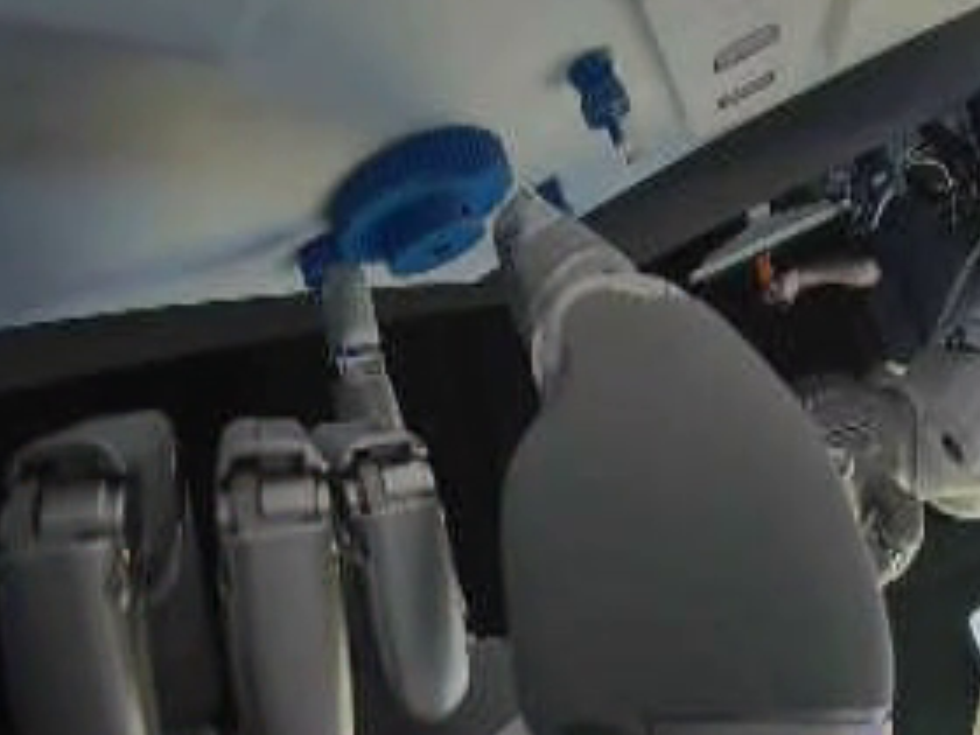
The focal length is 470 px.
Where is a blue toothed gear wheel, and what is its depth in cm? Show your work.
Position in the image: (428, 197)
Edge pixels: (331, 247), (507, 160)
Span in the image = √((507 − 331)² + (247 − 160)²) = 196 px
Real span ≈ 6.0 cm
Depth = focal length × real span / span in the image = 470 × 6.0 / 196 = 14.4 cm
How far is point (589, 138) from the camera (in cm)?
17.7
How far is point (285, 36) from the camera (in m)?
0.074
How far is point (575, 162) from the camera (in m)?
0.194
